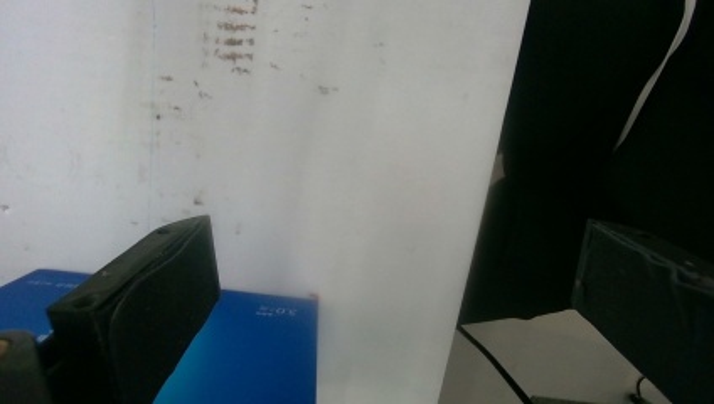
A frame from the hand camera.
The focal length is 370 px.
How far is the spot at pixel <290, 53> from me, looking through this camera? 29.8 centimeters.
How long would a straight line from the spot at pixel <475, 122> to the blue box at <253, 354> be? 26.3 centimeters.
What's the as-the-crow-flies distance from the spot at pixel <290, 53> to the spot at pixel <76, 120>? 18.1 centimeters.
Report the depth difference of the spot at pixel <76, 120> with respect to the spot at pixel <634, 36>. -6.0 centimeters.
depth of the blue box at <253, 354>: 25.6 centimeters.
